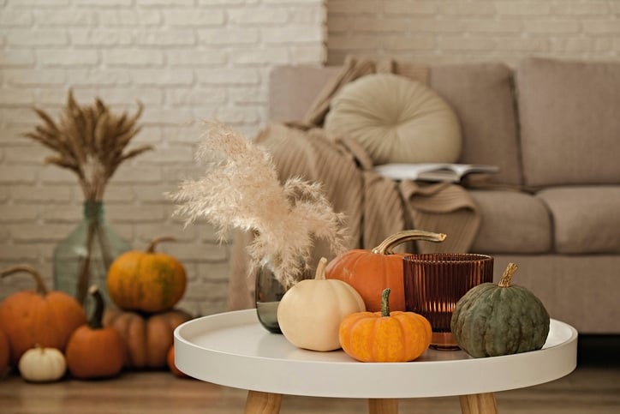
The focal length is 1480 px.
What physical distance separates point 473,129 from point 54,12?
1801 millimetres

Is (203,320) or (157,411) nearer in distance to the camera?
(203,320)

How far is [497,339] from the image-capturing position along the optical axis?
1762 millimetres

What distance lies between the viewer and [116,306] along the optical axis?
4.96m

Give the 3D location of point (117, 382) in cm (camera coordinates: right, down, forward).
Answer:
(-58, 53, 443)

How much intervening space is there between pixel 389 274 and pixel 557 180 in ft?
11.2

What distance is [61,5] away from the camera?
602 centimetres

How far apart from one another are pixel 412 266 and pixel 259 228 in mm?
217

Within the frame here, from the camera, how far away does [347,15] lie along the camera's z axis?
258 inches

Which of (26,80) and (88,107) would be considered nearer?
(88,107)

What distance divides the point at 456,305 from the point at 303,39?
4.13 meters

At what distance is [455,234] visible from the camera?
437 centimetres

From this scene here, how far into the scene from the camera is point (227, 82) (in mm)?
5978

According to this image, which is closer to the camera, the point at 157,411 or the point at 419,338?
the point at 419,338

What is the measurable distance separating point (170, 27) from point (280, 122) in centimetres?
126

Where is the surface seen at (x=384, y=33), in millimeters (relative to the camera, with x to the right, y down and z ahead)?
(329, -773, 6563)

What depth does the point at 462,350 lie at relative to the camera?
186 cm

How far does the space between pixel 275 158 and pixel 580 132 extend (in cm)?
151

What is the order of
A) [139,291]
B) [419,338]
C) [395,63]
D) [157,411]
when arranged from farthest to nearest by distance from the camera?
1. [395,63]
2. [139,291]
3. [157,411]
4. [419,338]

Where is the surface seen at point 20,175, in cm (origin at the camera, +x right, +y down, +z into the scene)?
(-117, -13, 600)

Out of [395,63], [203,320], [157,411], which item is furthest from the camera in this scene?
[395,63]

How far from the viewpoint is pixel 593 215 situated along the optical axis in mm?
4409

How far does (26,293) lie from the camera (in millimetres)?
4772
